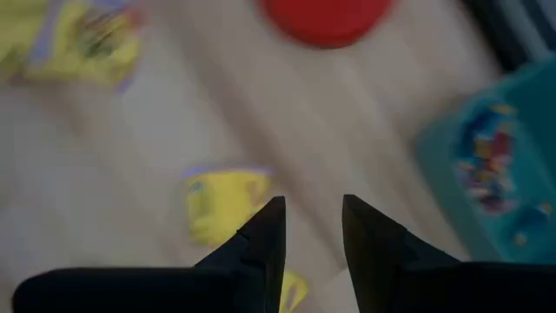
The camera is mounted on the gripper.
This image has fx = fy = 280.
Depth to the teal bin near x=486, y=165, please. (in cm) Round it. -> 28 cm
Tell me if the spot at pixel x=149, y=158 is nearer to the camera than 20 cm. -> no
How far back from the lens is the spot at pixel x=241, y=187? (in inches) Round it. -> 11 in
